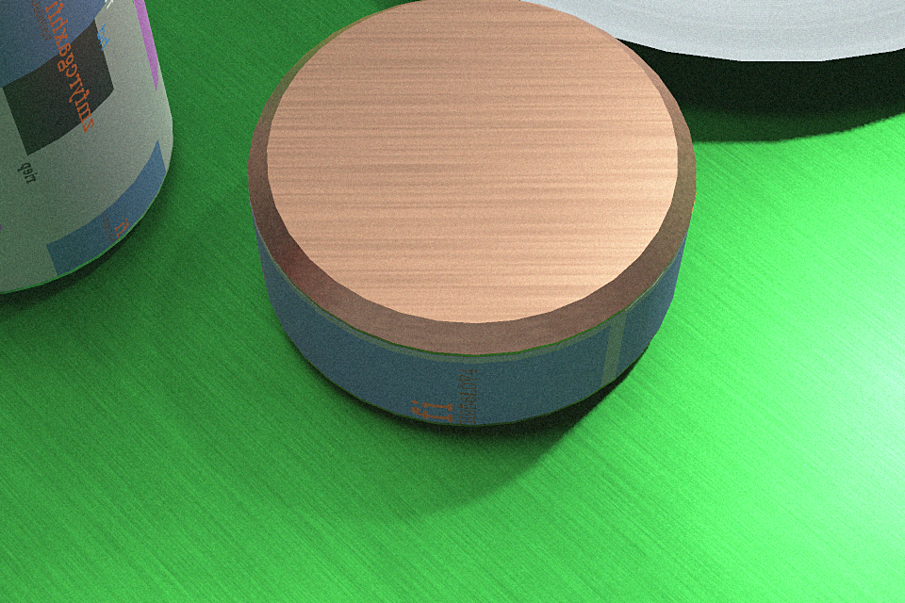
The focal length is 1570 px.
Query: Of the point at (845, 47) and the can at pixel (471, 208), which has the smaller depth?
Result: can at pixel (471, 208)
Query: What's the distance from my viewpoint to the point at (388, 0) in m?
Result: 0.362
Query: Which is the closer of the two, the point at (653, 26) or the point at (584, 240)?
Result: point at (584, 240)
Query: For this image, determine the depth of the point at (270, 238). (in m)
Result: 0.287
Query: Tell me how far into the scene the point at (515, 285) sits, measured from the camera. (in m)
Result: 0.278
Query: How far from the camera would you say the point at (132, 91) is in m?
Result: 0.300
